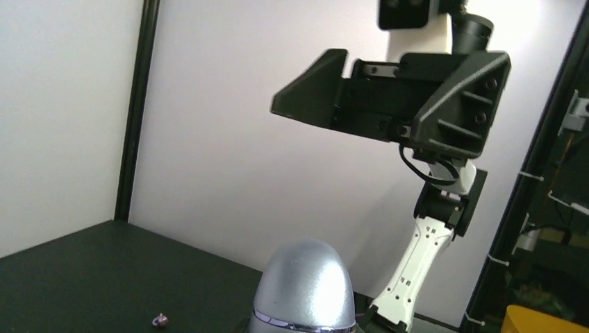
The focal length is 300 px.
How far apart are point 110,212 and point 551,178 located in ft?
3.698

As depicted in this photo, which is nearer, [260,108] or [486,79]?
[486,79]

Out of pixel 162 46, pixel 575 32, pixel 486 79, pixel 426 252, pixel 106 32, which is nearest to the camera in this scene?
pixel 486 79

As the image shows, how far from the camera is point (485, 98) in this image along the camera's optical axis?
184mm

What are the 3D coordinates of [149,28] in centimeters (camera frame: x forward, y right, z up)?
(81.3, -40.0, 38.1)

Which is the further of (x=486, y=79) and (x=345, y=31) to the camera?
(x=345, y=31)

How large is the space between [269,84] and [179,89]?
26.0 cm

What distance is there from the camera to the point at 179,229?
2.873 feet

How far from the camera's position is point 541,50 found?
62.2 centimetres

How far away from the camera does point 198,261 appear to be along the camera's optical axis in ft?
2.564

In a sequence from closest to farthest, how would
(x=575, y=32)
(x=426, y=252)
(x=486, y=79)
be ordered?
(x=486, y=79) → (x=426, y=252) → (x=575, y=32)

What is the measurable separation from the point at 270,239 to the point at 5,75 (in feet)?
2.127

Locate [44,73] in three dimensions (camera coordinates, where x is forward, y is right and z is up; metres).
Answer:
(0.617, -0.521, 0.198)

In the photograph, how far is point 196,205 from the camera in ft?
2.807

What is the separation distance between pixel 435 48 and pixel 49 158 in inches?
31.59

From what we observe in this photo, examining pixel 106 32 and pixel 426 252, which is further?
pixel 106 32

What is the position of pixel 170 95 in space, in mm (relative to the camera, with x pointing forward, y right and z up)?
(838, -353, 205)

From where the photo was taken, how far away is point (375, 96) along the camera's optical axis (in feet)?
0.789

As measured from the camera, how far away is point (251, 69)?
77.3 cm

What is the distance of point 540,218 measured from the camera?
65.4 centimetres

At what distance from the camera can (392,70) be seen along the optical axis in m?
0.241

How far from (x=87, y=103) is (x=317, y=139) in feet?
1.859

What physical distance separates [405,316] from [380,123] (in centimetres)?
35.1
